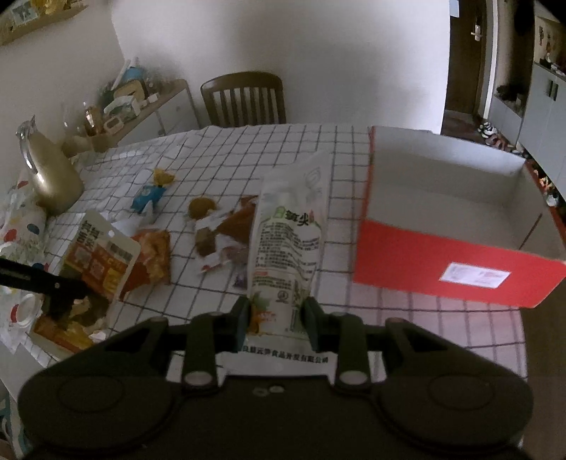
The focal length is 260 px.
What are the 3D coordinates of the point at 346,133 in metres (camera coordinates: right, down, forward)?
(0.159, -0.249, 0.564)

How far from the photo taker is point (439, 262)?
0.763 feet

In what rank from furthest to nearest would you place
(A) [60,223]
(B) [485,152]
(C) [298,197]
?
(A) [60,223]
(B) [485,152]
(C) [298,197]

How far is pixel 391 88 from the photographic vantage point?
1.004m

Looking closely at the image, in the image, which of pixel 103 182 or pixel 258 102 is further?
pixel 258 102

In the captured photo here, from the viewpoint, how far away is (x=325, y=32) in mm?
870

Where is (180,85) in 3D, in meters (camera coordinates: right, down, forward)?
(-0.508, -0.808, 1.129)

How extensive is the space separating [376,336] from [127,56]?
167.1 centimetres

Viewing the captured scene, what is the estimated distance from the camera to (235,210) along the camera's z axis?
439 mm

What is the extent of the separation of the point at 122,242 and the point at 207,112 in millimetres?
1249

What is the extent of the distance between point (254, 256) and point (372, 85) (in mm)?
1213

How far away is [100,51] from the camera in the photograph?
844 mm

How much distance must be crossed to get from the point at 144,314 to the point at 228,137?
48.4cm

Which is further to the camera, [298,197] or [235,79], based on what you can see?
[235,79]

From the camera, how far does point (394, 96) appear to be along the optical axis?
102.9cm

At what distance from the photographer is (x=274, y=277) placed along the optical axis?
157 millimetres

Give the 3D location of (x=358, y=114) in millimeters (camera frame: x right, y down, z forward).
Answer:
(396, -625, 1151)

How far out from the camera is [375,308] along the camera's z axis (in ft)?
0.946

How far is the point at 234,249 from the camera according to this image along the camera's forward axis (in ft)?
1.165

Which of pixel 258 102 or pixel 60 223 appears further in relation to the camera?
pixel 258 102

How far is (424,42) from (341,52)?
398mm

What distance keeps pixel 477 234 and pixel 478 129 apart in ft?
8.719

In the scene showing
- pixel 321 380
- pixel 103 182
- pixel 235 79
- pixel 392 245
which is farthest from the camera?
pixel 235 79
